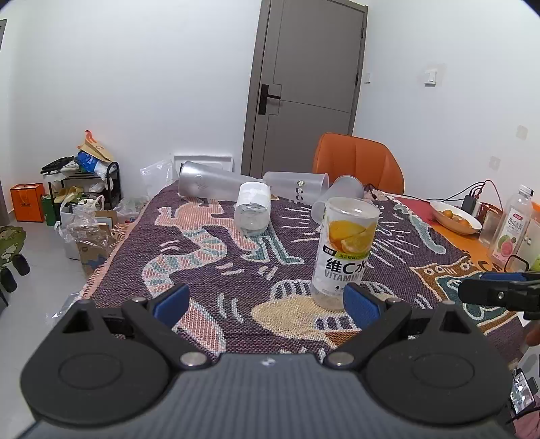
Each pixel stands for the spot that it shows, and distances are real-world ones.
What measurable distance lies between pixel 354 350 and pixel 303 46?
200.0 cm

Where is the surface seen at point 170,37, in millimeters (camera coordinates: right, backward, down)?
(-700, -1318, -1346)

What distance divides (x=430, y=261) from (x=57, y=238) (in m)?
2.163

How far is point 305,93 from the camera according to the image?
5.505ft

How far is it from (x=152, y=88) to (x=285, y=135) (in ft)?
3.461

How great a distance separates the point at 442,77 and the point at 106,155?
7.184 feet

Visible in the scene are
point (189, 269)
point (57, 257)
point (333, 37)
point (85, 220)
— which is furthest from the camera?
point (333, 37)

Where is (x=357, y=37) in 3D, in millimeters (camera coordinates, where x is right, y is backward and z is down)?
(710, -1506, -1514)

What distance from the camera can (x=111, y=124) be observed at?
151.0cm

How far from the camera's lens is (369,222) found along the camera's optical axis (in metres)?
0.237

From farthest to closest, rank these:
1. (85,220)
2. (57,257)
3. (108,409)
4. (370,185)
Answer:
(57,257)
(85,220)
(370,185)
(108,409)

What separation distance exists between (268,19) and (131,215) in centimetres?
169.3

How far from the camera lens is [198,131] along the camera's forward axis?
168.5 cm

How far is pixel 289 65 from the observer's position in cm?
156.2

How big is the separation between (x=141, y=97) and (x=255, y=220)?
167.5cm

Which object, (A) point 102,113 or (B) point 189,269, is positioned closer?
(B) point 189,269

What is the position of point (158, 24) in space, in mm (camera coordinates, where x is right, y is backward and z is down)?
(-795, -1238, -1457)

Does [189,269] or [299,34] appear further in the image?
[299,34]

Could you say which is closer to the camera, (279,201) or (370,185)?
(279,201)

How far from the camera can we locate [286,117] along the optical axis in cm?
174.2

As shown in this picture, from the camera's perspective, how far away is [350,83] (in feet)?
5.528

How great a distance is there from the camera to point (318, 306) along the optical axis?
292 millimetres

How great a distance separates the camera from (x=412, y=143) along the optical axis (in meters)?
1.213
